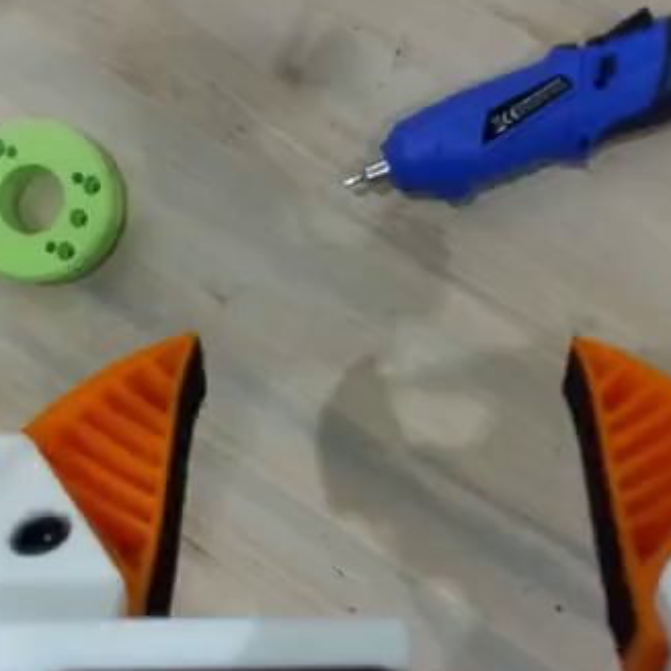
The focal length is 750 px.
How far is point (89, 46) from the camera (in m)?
0.429
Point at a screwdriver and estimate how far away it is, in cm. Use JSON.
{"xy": [569, 95], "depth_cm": 36.7}
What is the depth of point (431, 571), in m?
0.413
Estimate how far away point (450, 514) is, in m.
0.413
